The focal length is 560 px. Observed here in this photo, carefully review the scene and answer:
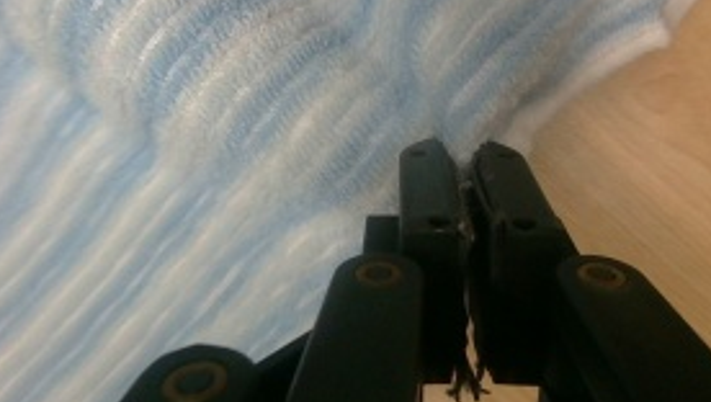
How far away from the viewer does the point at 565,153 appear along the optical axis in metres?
0.165

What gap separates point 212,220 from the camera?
0.528 feet

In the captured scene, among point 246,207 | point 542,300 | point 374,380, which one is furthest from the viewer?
point 246,207

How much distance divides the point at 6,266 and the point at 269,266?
0.073m

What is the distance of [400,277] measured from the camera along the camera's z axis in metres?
0.075

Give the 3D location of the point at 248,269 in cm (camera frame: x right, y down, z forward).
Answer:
(-3.0, 1.9, 16.6)

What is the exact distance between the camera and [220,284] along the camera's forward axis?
0.547 ft

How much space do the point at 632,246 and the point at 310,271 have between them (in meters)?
0.099

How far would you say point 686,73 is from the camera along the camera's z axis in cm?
16.3

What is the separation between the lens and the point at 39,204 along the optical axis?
0.526 feet

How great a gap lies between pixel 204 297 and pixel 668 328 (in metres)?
0.133

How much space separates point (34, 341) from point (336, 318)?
5.42 inches

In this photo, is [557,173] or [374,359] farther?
[557,173]

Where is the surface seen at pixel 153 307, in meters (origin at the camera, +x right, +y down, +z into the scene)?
(-0.058, 0.030, 0.168)

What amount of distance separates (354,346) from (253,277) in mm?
108

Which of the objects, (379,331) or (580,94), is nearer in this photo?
(379,331)

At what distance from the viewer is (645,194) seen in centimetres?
16.7

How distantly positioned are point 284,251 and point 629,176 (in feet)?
0.351

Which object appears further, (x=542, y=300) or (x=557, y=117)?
(x=557, y=117)

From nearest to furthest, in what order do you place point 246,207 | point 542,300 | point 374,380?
1. point 374,380
2. point 542,300
3. point 246,207

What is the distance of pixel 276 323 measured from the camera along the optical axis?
168 mm

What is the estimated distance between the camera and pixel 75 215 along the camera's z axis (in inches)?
6.29

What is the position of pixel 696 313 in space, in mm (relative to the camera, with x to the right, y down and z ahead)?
(109, 36, 172)
